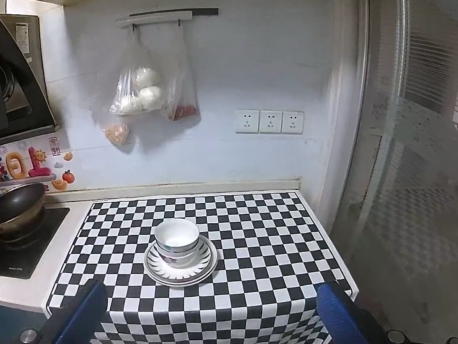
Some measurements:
Query: Between the black-and-white checkered cloth at x=253, y=311 and the pan, which is at greater depth?
Result: pan
Query: Teleop here, how wide is the white bowl at x=175, y=235 so I can set the jaws? Give it in cm. Leave out the unit.
Result: 10.9
